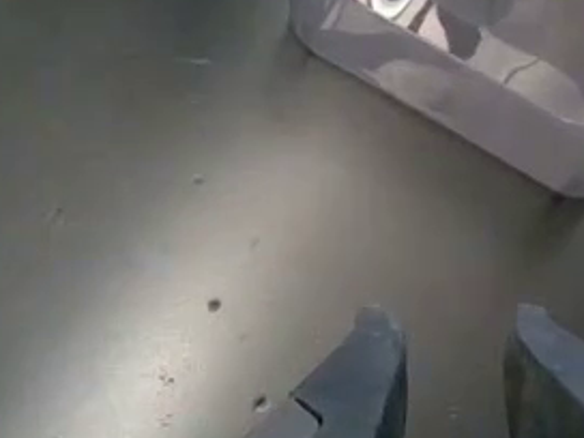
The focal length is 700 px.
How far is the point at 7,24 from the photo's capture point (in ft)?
1.172

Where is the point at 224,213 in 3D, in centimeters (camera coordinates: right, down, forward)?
(-3.0, -0.2, 32.9)

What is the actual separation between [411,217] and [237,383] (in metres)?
0.112

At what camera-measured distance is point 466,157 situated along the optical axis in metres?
0.346

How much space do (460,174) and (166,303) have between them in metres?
0.153

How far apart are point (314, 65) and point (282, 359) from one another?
15.0 cm

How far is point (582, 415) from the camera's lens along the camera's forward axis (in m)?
0.067

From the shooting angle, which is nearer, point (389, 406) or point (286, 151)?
point (389, 406)

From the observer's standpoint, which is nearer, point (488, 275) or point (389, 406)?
point (389, 406)

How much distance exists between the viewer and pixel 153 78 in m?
0.351

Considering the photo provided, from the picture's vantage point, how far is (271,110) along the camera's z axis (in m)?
0.349

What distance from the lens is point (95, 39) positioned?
0.357 metres

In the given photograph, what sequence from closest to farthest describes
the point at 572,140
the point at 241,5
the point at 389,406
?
1. the point at 389,406
2. the point at 572,140
3. the point at 241,5

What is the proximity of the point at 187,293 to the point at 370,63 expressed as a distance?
139 mm

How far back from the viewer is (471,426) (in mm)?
300

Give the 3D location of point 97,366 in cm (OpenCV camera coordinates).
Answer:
(-8.0, 6.2, 30.4)

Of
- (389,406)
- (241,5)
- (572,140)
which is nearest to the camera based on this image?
(389,406)

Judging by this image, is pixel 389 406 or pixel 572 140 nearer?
pixel 389 406

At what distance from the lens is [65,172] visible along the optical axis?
33.2 centimetres

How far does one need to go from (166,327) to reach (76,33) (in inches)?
6.08

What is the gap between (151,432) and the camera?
295 millimetres

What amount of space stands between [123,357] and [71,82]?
13.5cm

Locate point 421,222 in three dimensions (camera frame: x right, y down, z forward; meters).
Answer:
(0.064, 0.002, 0.333)
